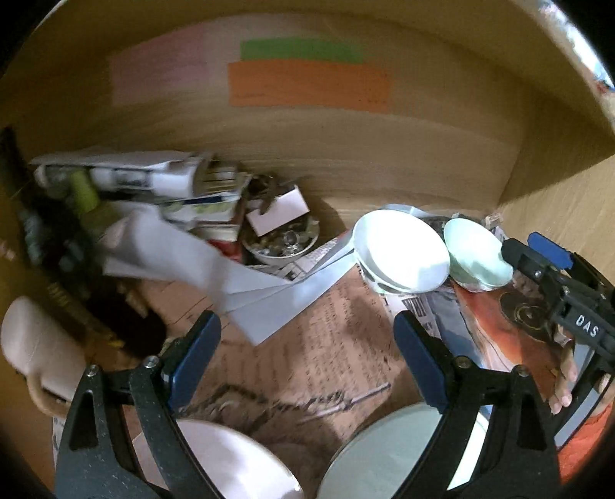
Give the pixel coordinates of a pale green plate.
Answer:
[388, 456]

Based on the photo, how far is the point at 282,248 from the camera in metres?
0.29

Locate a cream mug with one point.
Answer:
[34,352]

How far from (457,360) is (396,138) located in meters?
0.31

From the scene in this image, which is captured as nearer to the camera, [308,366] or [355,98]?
[308,366]

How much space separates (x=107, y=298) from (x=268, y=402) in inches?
7.22

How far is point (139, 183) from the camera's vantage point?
17.0 centimetres

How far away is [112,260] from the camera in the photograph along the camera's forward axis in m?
0.16

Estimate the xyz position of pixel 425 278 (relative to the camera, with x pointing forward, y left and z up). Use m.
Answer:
(0.289, -0.159, -0.042)

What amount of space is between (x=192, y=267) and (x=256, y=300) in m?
0.09

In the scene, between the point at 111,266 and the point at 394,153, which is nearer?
the point at 111,266

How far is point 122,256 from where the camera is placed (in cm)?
17.3

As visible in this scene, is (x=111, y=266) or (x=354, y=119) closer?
(x=111, y=266)

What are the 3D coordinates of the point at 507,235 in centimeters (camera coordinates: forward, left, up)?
(35.6, -41.3, 2.5)

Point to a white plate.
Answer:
[227,461]

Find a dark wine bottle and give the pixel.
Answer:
(57, 264)

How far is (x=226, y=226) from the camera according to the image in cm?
24.9

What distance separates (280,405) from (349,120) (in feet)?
1.12

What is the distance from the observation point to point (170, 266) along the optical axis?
212 millimetres

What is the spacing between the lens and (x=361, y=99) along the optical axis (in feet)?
0.83

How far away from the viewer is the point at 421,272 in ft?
1.00
